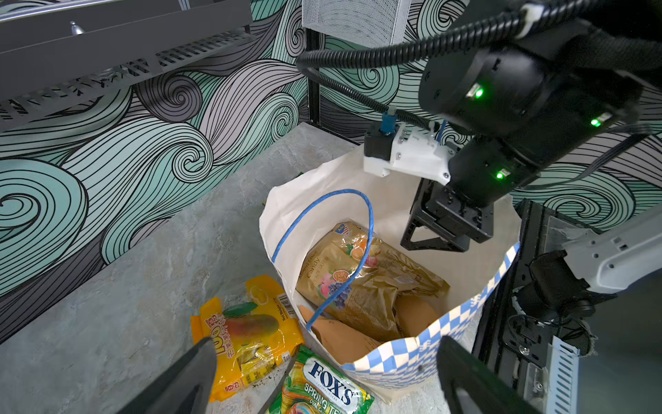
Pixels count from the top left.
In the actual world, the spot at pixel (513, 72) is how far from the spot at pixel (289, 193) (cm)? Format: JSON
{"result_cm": 24}
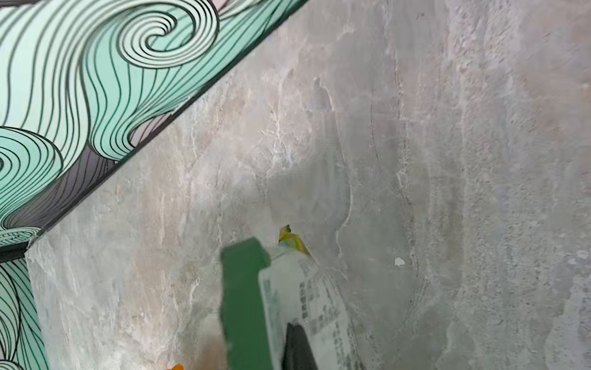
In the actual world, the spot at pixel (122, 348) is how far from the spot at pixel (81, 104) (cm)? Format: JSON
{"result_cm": 39}
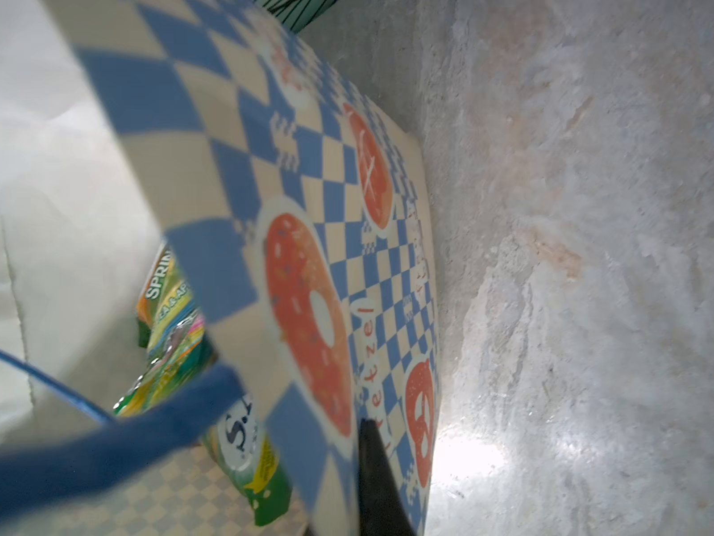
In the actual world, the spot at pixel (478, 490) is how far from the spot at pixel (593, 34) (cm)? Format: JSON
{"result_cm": 39}
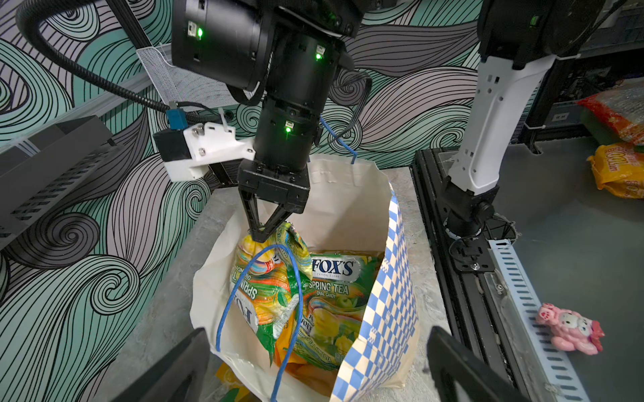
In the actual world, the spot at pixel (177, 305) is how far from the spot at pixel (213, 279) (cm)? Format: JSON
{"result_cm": 38}
